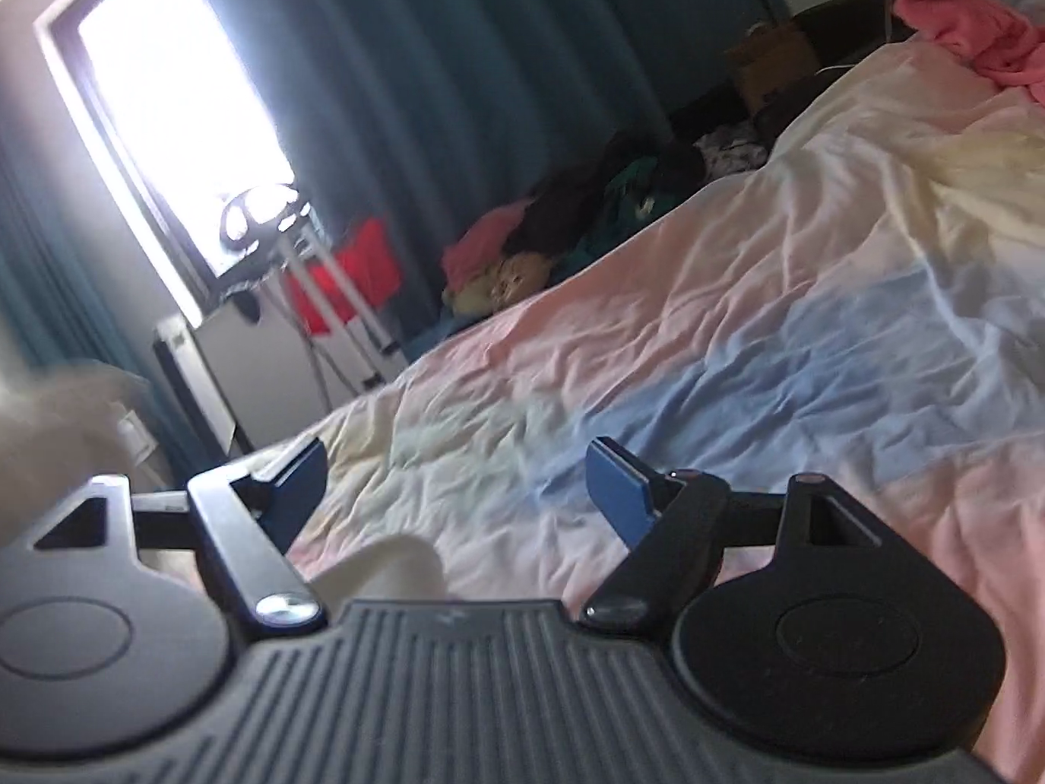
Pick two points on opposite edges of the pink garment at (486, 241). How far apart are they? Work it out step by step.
True size: about 32.7 cm
Endpoints: (447, 278), (529, 202)
Size in pixels = sqrt((529 - 447)^2 + (278 - 202)^2) = 112 px
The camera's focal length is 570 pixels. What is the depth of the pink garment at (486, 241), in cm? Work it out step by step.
Distance = focal length * true size / size in pixels = 570 * 32.7 / 112 = 166.4 cm
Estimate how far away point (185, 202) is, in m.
1.966
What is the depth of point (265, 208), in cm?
141.9
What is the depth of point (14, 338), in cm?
203.4
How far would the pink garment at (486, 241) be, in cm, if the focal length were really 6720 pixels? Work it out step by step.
Distance = focal length * true size / size in pixels = 6720 * 32.7 / 112 = 1962.0 cm
